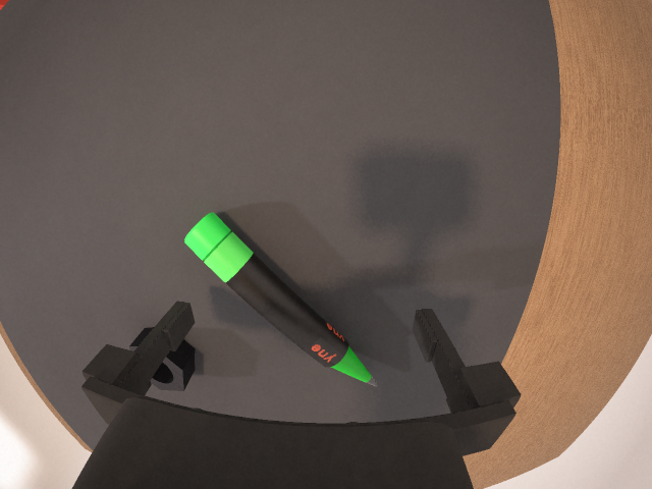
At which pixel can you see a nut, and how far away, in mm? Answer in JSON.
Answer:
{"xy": [176, 364], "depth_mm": 130}

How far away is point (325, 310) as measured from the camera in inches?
5.40

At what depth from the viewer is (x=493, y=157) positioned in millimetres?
108

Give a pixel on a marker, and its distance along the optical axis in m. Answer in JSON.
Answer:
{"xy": [272, 296], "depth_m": 0.115}

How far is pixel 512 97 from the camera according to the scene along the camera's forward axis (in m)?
0.097

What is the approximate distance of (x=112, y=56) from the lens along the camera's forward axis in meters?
0.088

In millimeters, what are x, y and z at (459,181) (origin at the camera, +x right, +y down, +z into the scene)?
(62, -29, 113)

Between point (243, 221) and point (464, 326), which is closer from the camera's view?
point (243, 221)

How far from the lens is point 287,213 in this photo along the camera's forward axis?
11.9cm

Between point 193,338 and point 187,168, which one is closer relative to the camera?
point 187,168

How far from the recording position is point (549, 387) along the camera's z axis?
158.1 cm

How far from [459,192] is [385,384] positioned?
126mm

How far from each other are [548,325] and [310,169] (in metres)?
1.982

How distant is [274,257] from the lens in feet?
0.416

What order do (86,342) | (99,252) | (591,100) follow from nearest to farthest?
1. (99,252)
2. (86,342)
3. (591,100)

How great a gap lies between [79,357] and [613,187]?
2231 mm

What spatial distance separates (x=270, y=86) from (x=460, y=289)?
5.39 inches

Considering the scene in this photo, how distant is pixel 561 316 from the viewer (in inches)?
50.83

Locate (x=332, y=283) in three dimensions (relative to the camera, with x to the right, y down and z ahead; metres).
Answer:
(0.003, 0.019, 0.132)
